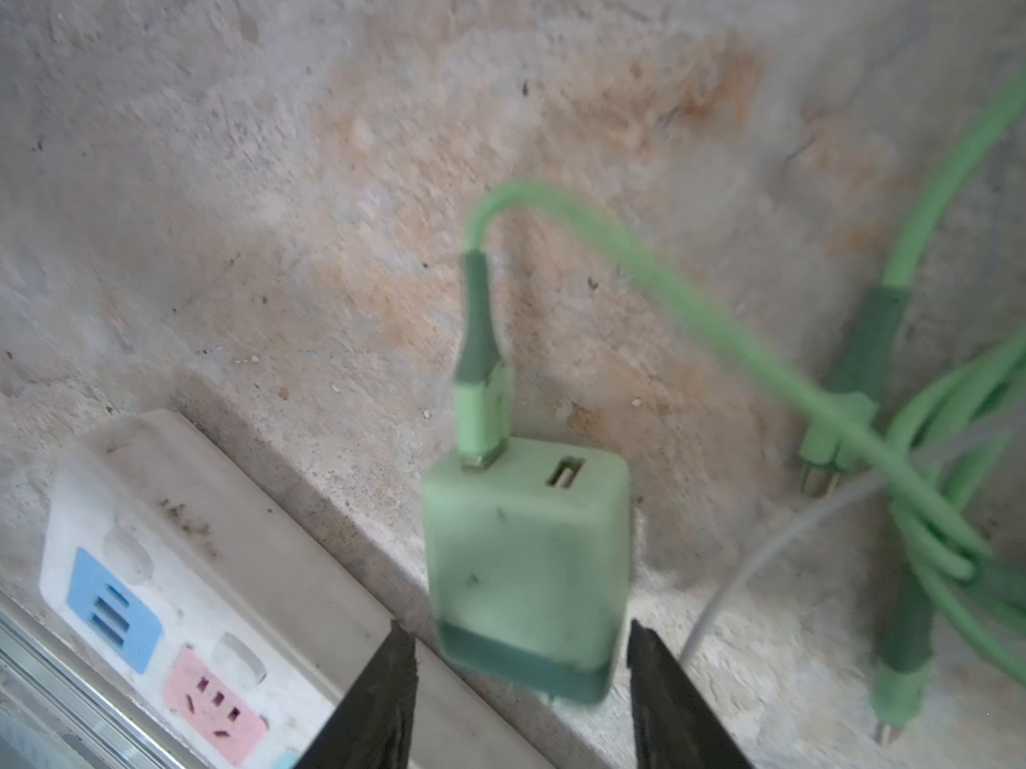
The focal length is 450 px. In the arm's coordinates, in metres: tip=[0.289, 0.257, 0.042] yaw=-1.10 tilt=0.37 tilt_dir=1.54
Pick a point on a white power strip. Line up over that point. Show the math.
White power strip: at (240, 631)
Going straight down, the gripper lands at: (548, 572)
Gap right in the image ≈ -0.075 m
Gap up in the image ≈ -0.013 m
Image right, in the arm's axes = (cos(yaw), sin(yaw)) = (cos(-1.10), sin(-1.10)) = (0.454, -0.891)
Image up, in the arm's axes = (-sin(yaw), cos(yaw)) = (0.891, 0.454)
Move = gap right × image right + gap up × image up = -0.075 × (0.454, -0.891) + (-0.013) × (0.891, 0.454) = (-0.046, 0.061) m
Target = tip + move = (0.289, 0.257) + (-0.046, 0.061) = (0.243, 0.318) m
Distance to move = √((-0.046)² + 0.061²) = 0.076 m
Lined up already (within 0.02 m)? 0.076 ≥ 0.02, so no
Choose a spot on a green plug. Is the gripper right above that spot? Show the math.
Green plug: at (528, 512)
Going straight down, the gripper lands at: (548, 572)
Gap right in the image ≈ 0.004 m
Gap up in the image ≈ 0.034 m
Image right, in the arm's axes = (cos(yaw), sin(yaw)) = (cos(-1.10), sin(-1.10)) = (0.454, -0.891)
Image up, in the arm's axes = (-sin(yaw), cos(yaw)) = (0.891, 0.454)
Move = gap right × image right + gap up × image up = 0.004 × (0.454, -0.891) + 0.034 × (0.891, 0.454) = (0.032, 0.012) m
Target = tip + move = (0.289, 0.257) + (0.032, 0.012) = (0.321, 0.269) m
Distance to move = √(0.032² + 0.012²) = 0.034 m
Lined up (within 0.02 m)? 0.034 ≥ 0.02, so no
